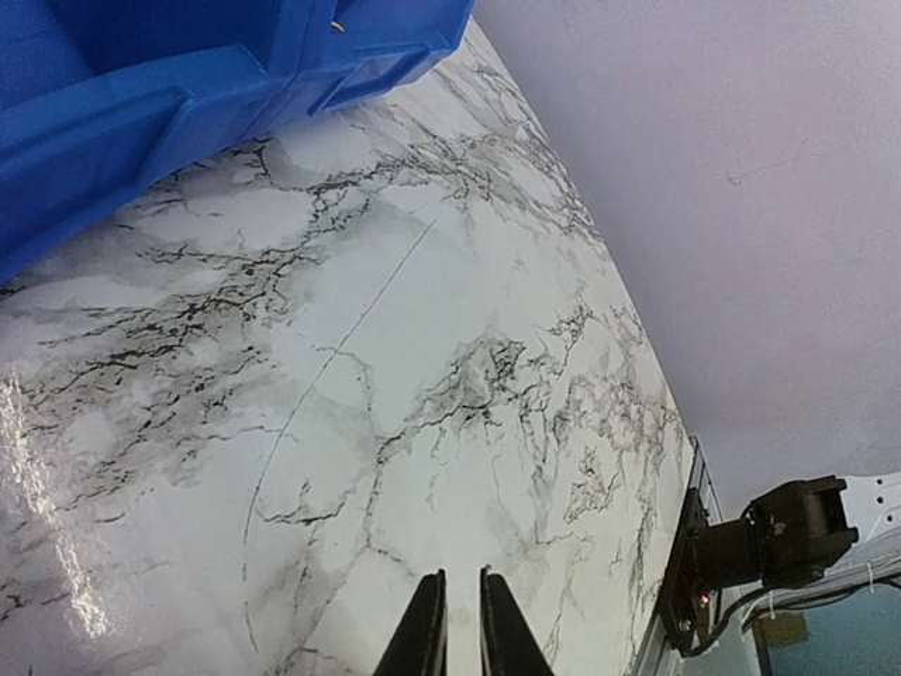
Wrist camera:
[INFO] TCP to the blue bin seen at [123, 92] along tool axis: 2 cm
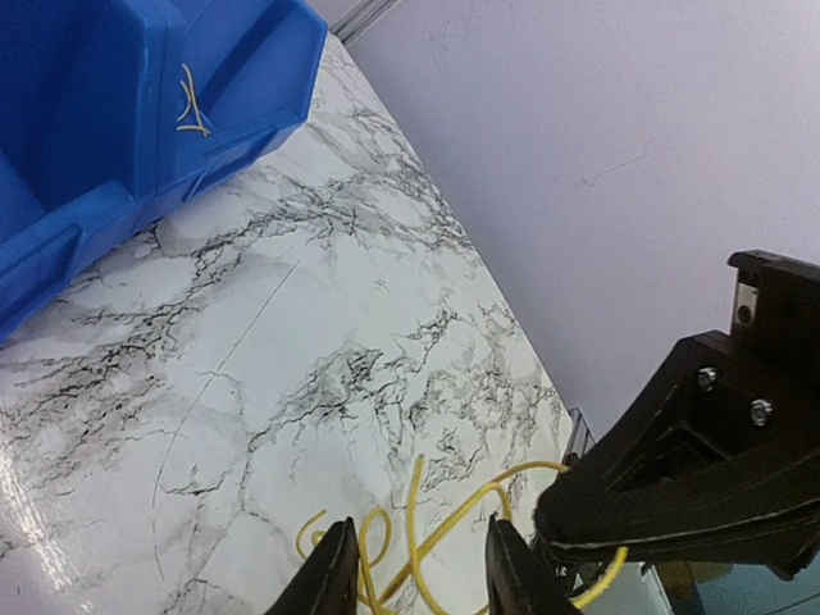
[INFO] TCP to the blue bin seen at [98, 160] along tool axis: 8 cm
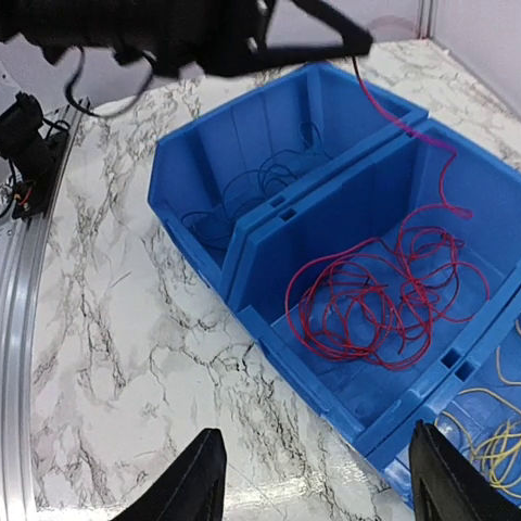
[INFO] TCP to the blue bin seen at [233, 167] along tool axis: 33 cm
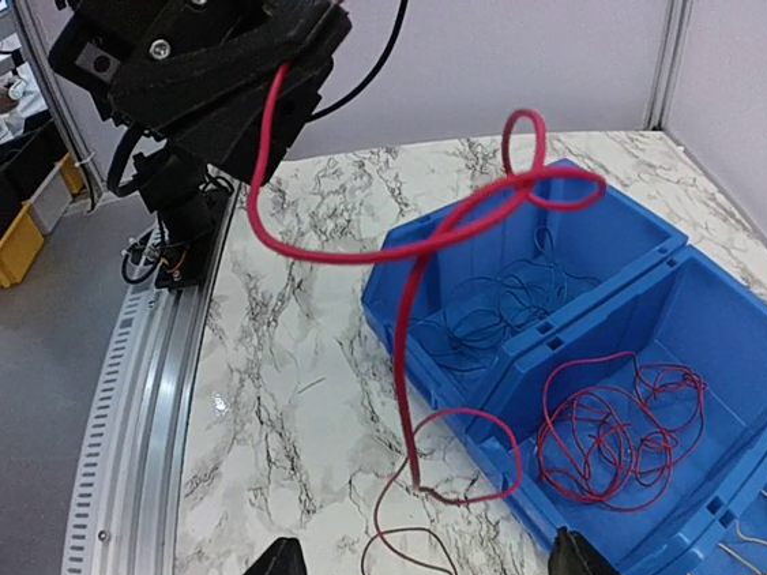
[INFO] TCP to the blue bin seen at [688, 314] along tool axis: 27 cm
